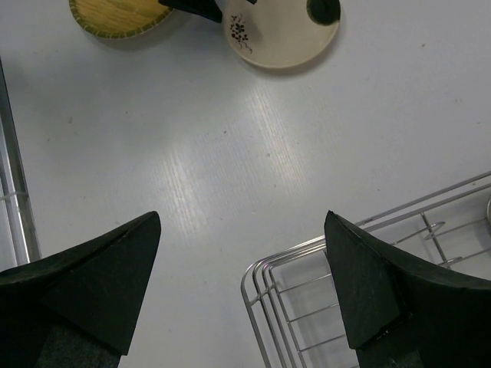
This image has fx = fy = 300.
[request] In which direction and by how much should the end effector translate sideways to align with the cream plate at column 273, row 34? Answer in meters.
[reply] right 0.032 meters
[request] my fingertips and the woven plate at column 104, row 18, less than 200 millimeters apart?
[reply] no
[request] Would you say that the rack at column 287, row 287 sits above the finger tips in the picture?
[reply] no
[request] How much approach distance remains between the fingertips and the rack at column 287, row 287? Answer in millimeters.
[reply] 45 millimeters
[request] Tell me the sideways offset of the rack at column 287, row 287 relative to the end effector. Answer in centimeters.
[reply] right 4.5 centimeters
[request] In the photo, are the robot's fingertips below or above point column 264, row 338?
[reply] above
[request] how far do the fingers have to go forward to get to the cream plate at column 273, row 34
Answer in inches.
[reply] 13.0 inches
